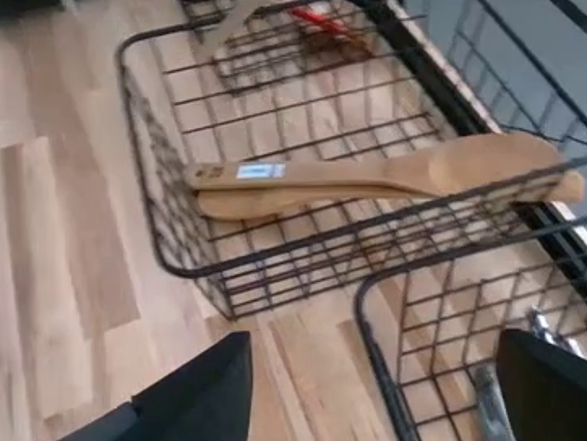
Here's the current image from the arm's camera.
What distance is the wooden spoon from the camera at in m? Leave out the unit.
0.395
